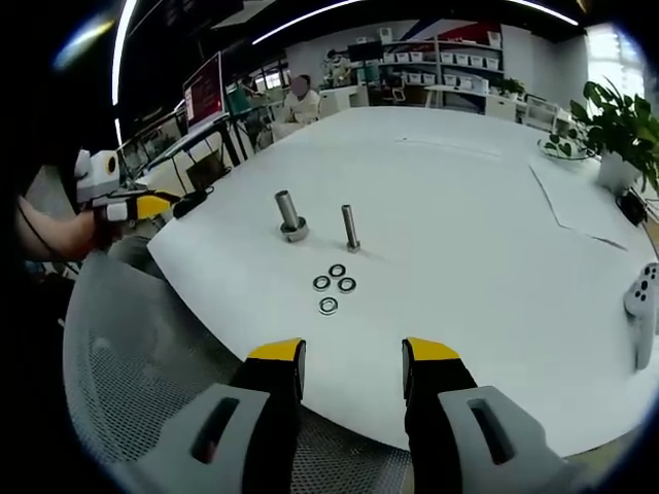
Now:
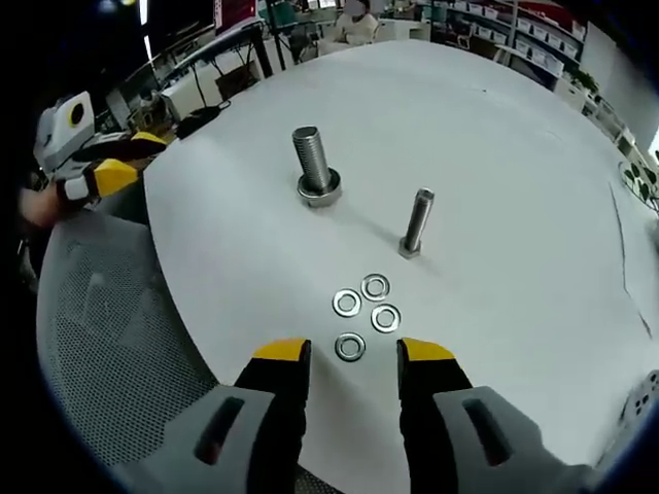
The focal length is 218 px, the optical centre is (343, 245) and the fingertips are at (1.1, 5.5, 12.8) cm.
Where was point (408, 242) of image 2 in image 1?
[351, 241]
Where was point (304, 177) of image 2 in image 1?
[284, 222]
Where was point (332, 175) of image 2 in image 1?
[300, 220]
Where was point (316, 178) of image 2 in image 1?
[291, 221]
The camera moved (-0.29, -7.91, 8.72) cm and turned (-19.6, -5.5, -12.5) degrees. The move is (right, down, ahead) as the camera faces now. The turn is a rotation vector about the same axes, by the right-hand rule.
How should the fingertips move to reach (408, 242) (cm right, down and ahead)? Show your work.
Same point in image 1: (351, 241)
Lens distortion: small
With the camera's turn undone = (351, 241) rotated by (19.6, 5.5, 12.5) degrees = (383, 167)
Disparity in y = 167 - 242 = -75 px
Pixels from centre = 167 - 245 = -78 px
Depth = (focal length * move down - pixels from centre * move ahead) / disparity = (218 * (-7.91) - (-78) * 8.72) / (-75) = (-1724.38 - (-680.16)) / (-75) = -1044.22 / (-75) = 13.9 cm
Right of the camera = (x - centre x) * depth / focal length = (408 - 343) * 13.9 / 218 = 4.1 cm
Down from the camera = (y - centre y) * depth / focal length = (242 - 245) * 13.9 / 218 = -0.2 cm
From the fingertips = (right, down, depth) - fingertips = (4.1, -0.2, 13.9) - (1.1, 5.5, 12.8) = (3.0, -5.7, 1.1) cm
Between the fingers? no
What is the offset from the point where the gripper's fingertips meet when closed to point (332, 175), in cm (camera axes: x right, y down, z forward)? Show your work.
Same point in image 1: (300, 220)
Lens distortion: small
With the camera's turn undone = (300, 220) rotated by (19.6, 5.5, 12.5) degrees = (334, 132)
Disparity in y = 132 - 175 = -43 px
Pixels from centre = 132 - 245 = -113 px
Depth = (focal length * move down - pixels from centre * move ahead) / disparity = (218 * (-7.91) - (-113) * 8.72) / (-43) = (-1724.38 - (-985.36)) / (-43) = -739.02 / (-43) = 17.2 cm
Right of the camera ≈ -1.0 cm
Down from the camera ≈ -5.7 cm
From the fingertips = (right, down, depth) - fingertips = (-1.0, -5.7, 17.2) - (1.1, 5.5, 12.8) = (-2.1, -11.2, 4.4) cm
Between the fingers? no
